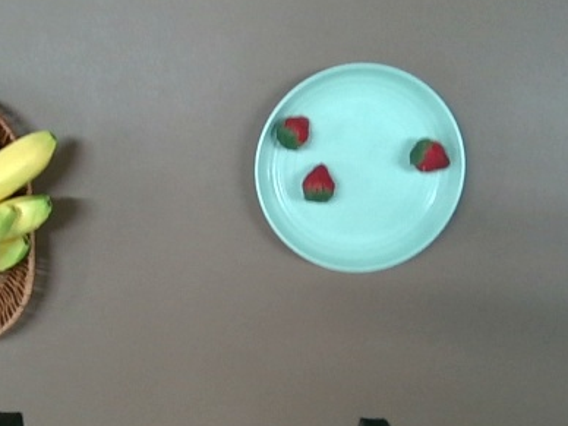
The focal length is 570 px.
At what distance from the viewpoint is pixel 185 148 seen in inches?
22.84

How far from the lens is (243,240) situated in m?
0.593

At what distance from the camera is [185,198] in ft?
1.927

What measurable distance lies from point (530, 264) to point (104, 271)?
442 mm

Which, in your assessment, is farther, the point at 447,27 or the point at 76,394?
the point at 76,394

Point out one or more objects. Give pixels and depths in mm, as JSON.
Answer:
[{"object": "plate", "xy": [369, 227], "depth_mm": 582}]

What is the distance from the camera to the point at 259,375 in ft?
2.014

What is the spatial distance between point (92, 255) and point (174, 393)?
179 mm

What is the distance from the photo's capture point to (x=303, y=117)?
1.843 ft

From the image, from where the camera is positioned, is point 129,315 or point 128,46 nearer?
point 128,46

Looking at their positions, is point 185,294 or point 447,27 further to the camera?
point 185,294

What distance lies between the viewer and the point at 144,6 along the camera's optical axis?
1.835ft

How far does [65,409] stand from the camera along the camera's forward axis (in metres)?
0.623

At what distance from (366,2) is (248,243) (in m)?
0.263

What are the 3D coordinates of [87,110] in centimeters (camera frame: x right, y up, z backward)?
(-20.4, 10.6, -57.5)

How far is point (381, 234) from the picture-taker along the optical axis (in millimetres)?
581

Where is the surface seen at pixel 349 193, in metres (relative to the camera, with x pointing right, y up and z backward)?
(0.064, 0.019, -0.579)

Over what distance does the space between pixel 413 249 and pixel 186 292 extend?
0.780 feet
